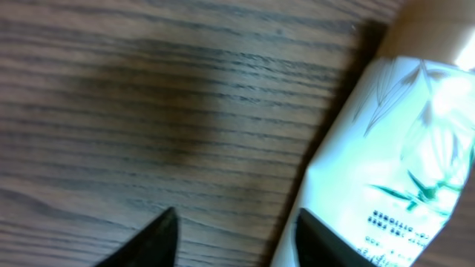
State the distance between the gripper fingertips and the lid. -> 11.4 cm
